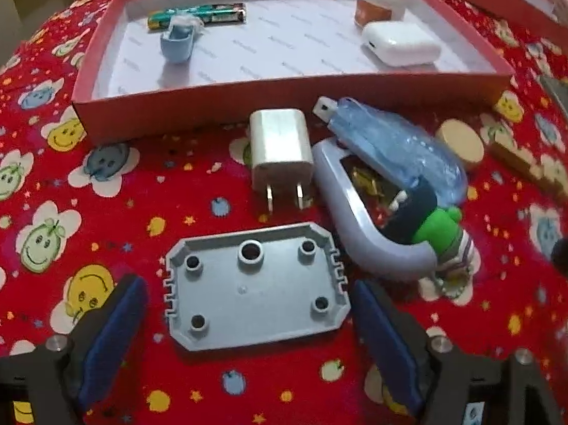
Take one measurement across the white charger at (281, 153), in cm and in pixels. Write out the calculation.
Actual size ≈ 3.6 cm
Endpoints: (279, 109), (283, 191)
Size in pixels = √((283 − 279)² + (191 − 109)²) = 82 px
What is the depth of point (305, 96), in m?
0.149
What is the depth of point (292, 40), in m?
0.206
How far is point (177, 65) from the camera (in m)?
0.195
